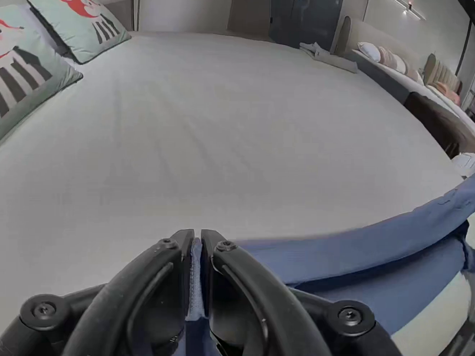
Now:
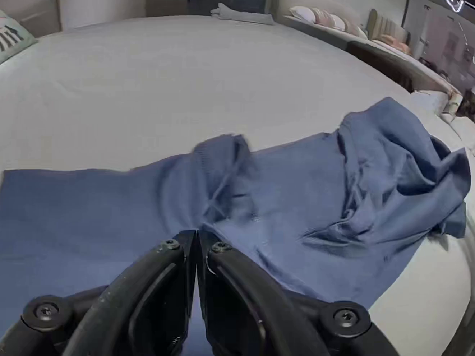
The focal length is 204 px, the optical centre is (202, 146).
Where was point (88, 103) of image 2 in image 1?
[288, 172]
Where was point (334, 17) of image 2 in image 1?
[397, 58]
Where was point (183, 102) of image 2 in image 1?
[352, 186]
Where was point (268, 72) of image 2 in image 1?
[383, 154]
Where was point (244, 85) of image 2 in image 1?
[376, 171]
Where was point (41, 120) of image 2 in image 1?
[253, 182]
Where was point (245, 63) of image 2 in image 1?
[367, 142]
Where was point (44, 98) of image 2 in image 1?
[231, 148]
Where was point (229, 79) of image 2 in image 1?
[366, 163]
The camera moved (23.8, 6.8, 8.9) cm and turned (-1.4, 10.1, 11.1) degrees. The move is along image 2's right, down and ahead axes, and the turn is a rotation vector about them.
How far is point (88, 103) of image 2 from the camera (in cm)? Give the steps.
In image 1: (288, 172)
Lens distortion: too large to triangulate
Estimated depth ≈ 24.1 cm
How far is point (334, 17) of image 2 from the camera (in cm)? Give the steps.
In image 1: (397, 58)
Lens distortion: too large to triangulate
Estimated depth ≈ 214.4 cm
